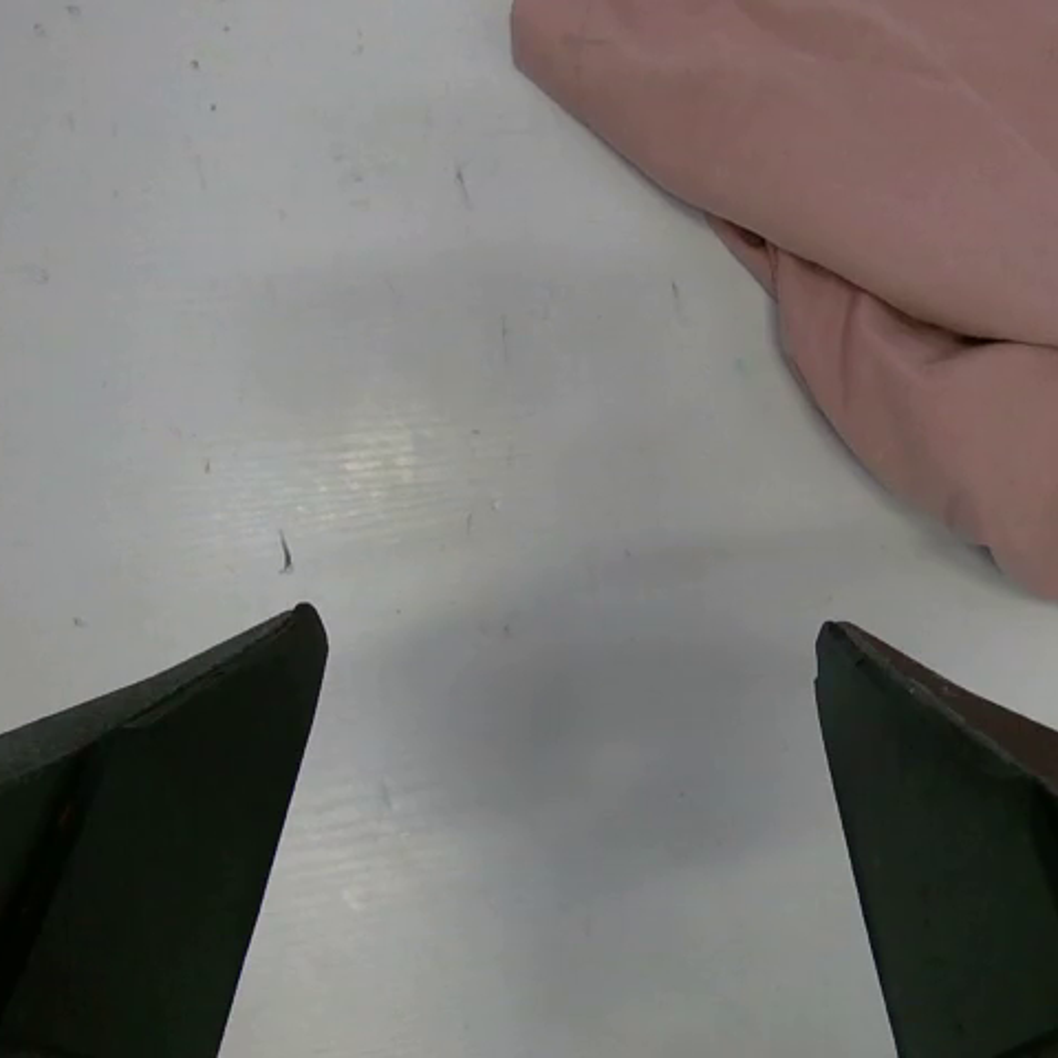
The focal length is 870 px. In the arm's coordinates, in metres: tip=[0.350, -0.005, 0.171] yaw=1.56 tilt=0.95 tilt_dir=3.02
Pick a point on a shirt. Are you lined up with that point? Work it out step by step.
Shirt: pixel (979, 415)
Spot straight below the gripper: (518, 612)
Gap right in the image ≈ 0.151 m
Gap up in the image ≈ 0.069 m
Image right, in the arm's axes = (cos(yaw), sin(yaw)) = (cos(1.56), sin(1.56)) = (0.011, 1.000)
Image up, in the arm's axes = (-sin(yaw), cos(yaw)) = (-1.000, 0.011)
Move = gap right × image right + gap up × image up = 0.151 × (0.011, 1.000) + 0.069 × (-1.000, 0.011) = (-0.067, 0.152) m
New position = tip + move = (0.350, -0.005) + (-0.067, 0.152) = (0.283, 0.147) m
Distance to move = √((-0.067)² + 0.152²) = 0.166 m
Lined up (within 0.02 m)? 0.166 ≥ 0.02, so no
